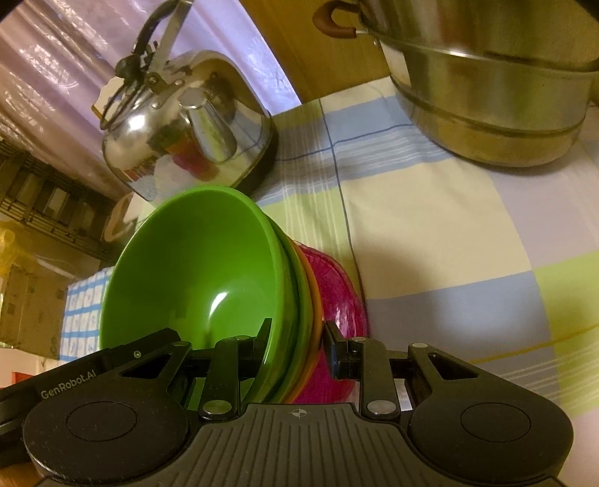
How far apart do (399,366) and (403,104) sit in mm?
302

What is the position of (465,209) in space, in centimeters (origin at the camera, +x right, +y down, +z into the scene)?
(16.7, -4.9, 24.1)

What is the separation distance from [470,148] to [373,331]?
206mm

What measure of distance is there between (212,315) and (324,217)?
174 millimetres

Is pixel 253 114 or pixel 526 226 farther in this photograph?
pixel 253 114

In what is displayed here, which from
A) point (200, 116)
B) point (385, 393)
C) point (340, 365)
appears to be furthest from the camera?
point (200, 116)

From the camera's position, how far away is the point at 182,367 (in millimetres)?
77

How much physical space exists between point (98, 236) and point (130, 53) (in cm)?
133.1

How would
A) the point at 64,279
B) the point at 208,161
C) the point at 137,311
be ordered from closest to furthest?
1. the point at 137,311
2. the point at 208,161
3. the point at 64,279

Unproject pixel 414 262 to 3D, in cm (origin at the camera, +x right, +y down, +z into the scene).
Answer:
(10.8, 0.3, 24.6)

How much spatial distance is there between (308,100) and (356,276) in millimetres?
323

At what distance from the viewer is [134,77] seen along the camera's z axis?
24.5 centimetres

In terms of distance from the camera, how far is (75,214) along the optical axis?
1.548 metres

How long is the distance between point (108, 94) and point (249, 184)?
1.265 meters

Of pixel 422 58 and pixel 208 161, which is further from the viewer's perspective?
pixel 208 161

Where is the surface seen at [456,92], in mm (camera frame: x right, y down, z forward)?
(135, -142, 179)

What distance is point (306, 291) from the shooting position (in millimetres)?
117

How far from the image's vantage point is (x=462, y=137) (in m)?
0.222

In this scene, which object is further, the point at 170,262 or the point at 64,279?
the point at 64,279

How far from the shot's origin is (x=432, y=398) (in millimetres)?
57

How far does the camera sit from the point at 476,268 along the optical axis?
0.217m

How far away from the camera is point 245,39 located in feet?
2.984

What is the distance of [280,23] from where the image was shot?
28.9 centimetres
